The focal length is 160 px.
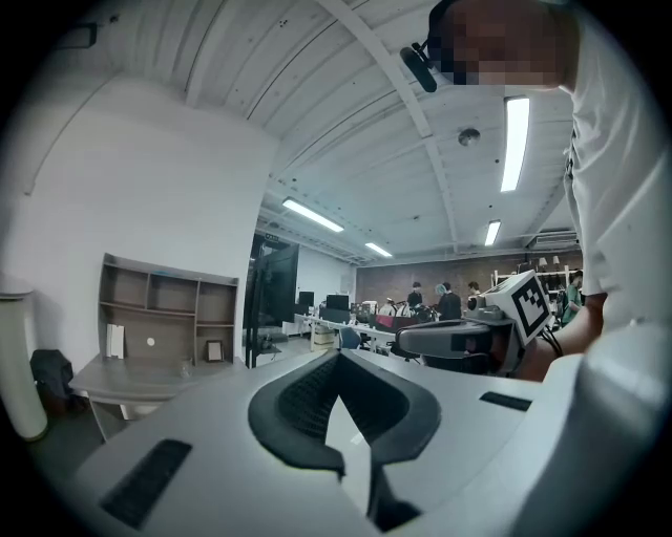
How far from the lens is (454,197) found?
2.11 meters

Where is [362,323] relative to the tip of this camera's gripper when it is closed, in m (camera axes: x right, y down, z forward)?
(0.508, 0.954, 2.673)

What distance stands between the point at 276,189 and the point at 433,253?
4.54 metres

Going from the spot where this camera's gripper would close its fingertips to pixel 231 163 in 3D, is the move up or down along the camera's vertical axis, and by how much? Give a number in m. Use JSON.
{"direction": "up", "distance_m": 0.974}

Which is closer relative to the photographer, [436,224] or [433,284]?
[436,224]

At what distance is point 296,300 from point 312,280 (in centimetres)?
71.1

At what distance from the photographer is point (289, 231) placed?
3.95m

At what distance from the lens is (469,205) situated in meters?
2.18

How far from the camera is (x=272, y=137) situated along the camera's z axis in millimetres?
1381

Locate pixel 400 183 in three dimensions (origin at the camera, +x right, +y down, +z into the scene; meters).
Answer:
(0.985, -1.286, 2.091)

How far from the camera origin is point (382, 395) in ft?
0.20

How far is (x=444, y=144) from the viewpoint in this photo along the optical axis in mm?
1277

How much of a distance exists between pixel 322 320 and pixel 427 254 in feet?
12.18

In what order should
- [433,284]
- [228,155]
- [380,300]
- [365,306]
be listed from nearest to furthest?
[228,155] < [365,306] < [433,284] < [380,300]

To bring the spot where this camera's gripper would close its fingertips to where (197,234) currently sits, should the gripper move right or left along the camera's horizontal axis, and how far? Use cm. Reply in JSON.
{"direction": "left", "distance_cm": 98.7}

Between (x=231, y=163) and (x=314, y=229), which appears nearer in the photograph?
(x=231, y=163)

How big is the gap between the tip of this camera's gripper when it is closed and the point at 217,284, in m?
1.25

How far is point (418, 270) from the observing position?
455.5 centimetres

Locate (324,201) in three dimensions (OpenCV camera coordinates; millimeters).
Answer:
(-176, -1233, 2767)

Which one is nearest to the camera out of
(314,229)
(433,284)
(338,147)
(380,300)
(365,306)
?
(338,147)

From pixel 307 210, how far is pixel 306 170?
22.62 inches

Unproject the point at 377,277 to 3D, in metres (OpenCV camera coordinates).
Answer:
(1.452, 0.293, 5.235)

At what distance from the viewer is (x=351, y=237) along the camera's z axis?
410.5 centimetres

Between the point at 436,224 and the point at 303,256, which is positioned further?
the point at 303,256

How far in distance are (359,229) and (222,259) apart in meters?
3.23

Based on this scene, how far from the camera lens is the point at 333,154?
1717 mm

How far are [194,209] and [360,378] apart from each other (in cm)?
140.0
